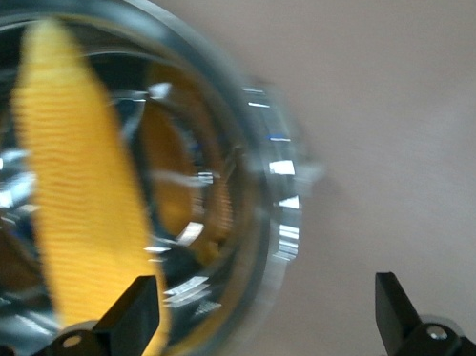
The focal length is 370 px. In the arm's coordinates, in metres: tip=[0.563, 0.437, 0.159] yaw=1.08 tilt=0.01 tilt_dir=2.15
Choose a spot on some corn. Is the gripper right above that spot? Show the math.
Corn: at (75, 210)
Spot straight below the gripper: (277, 194)
Gap right in the picture ≈ -0.120 m
Gap up in the picture ≈ 0.015 m (measured in the arm's xy plane; from this camera angle, the point appears below the landing spot)
Picture right, in the arm's axes = (cos(yaw), sin(yaw)) = (cos(1.08), sin(1.08)) = (0.471, 0.882)
Picture up, in the arm's axes = (-sin(yaw), cos(yaw)) = (-0.882, 0.471)
Move = gap right · picture right + gap up · picture up = -0.120 · (0.471, 0.882) + 0.015 · (-0.882, 0.471) = (-0.070, -0.099) m
Goal = tip + move = (0.563, 0.437) + (-0.070, -0.099) = (0.493, 0.338) m
Distance to move = √((-0.070)² + (-0.099)²) = 0.121 m
Lined up (within 0.02 m)? 0.121 ≥ 0.02, so no
